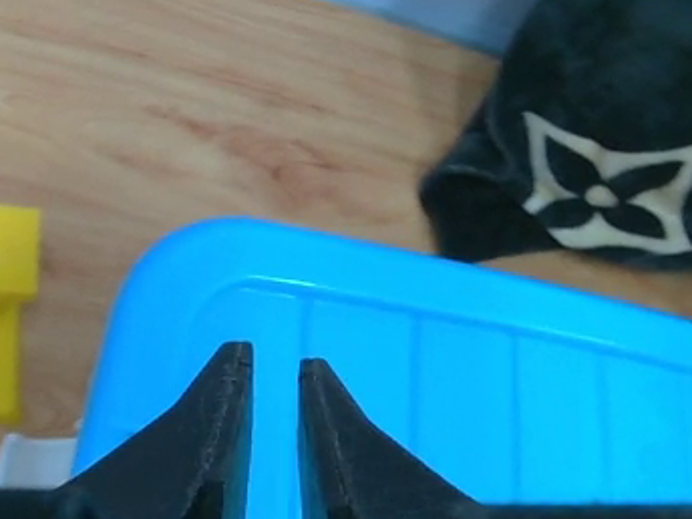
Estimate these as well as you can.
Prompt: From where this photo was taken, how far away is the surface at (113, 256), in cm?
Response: 43.1 centimetres

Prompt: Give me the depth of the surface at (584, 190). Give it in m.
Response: 0.550 metres

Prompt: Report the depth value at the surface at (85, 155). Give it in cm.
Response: 44.5 centimetres

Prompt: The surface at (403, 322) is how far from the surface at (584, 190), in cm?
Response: 31.2 centimetres

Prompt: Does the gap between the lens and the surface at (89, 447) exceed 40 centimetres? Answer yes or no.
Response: no

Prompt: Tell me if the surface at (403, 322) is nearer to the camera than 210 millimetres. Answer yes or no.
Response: no

